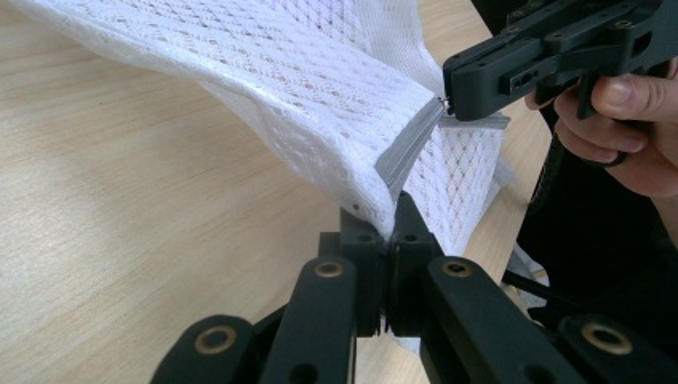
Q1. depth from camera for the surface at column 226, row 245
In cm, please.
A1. 13.6

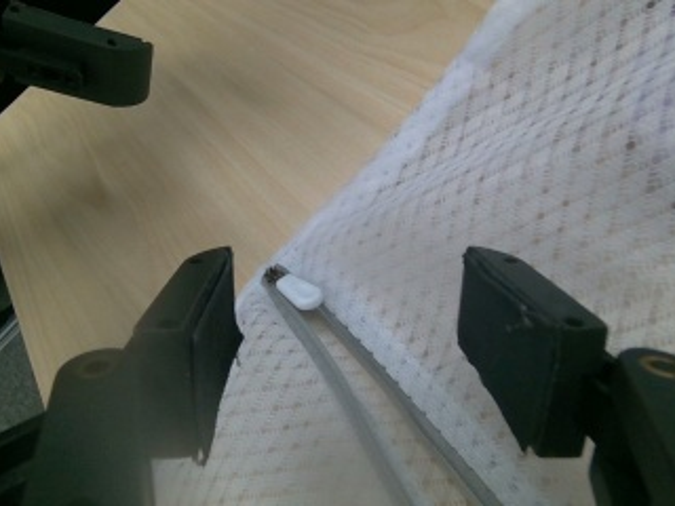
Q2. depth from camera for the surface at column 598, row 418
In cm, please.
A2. 6.8

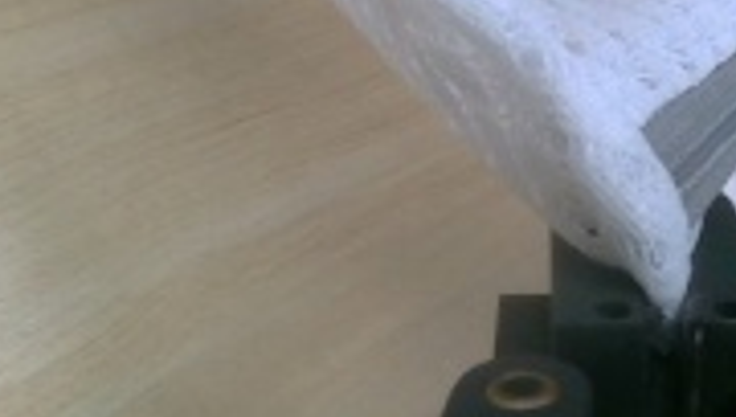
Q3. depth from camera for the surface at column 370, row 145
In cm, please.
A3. 16.3

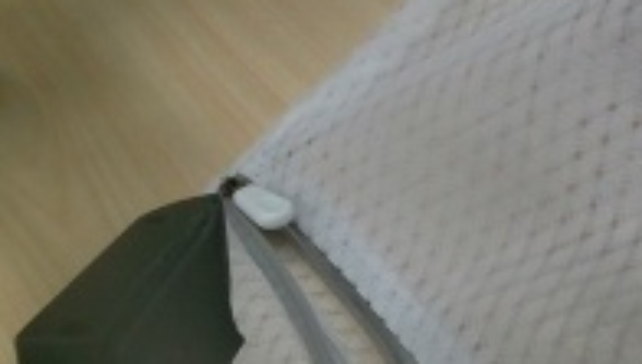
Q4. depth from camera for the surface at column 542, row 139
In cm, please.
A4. 17.3

